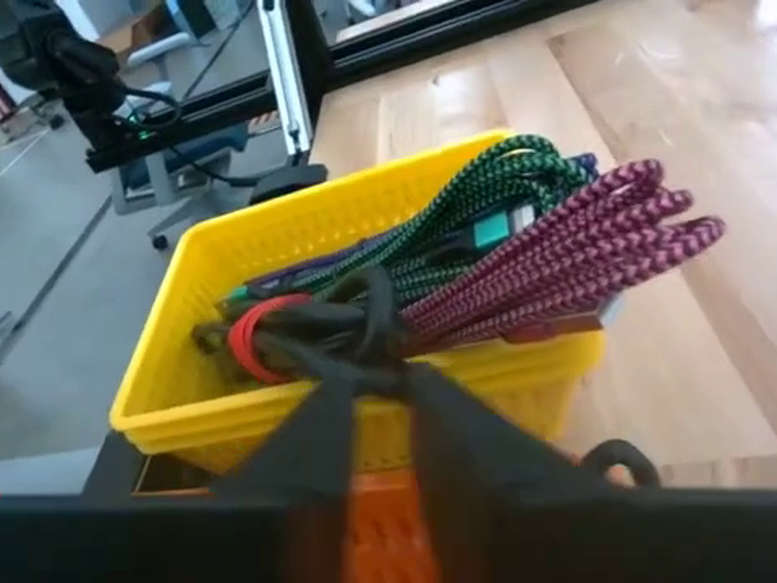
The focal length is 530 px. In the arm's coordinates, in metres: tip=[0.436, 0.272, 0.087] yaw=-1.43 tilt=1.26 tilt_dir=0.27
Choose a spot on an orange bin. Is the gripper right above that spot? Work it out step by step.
Orange bin: pixel (374, 502)
Going straight down, the gripper lands at: (478, 566)
Error right in the image ~ -0.012 m
Error up in the image ~ -0.009 m (measured in the arm's xy plane; from this camera angle, the point appears above the landing spot)
Image right, in the arm's axes = (cos(yaw), sin(yaw)) = (cos(-1.43), sin(-1.43)) = (0.140, -0.990)
Image up, in the arm's axes = (-sin(yaw), cos(yaw)) = (0.990, 0.140)
Move = error right * image right + error up * image up = -0.012 * (0.140, -0.990) + (-0.009) * (0.990, 0.140) = (-0.011, 0.011) m
Target = tip + move = (0.436, 0.272) + (-0.011, 0.011) = (0.425, 0.283) m
Length of the move = sqrt((-0.011)**2 + 0.011**2) = 0.016 m
Lined up (within 0.02 m)? 0.016 < 0.02, so yes
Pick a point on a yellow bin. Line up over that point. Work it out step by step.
Yellow bin: pixel (306, 219)
Going straight down, the gripper lands at: (478, 566)
Error right in the image ~ -0.034 m
Error up in the image ~ 0.123 m
Image right, in the arm's axes = (cos(yaw), sin(yaw)) = (cos(-1.43), sin(-1.43)) = (0.140, -0.990)
Image up, in the arm's axes = (-sin(yaw), cos(yaw)) = (0.990, 0.140)
Move = error right * image right + error up * image up = -0.034 * (0.140, -0.990) + 0.123 * (0.990, 0.140) = (0.117, 0.051) m
Target = tip + move = (0.436, 0.272) + (0.117, 0.051) = (0.553, 0.323) m
Length of the move = sqrt(0.117**2 + 0.051**2) = 0.128 m
Lined up before moving (within 0.02 m)? 0.128 >= 0.02, so no
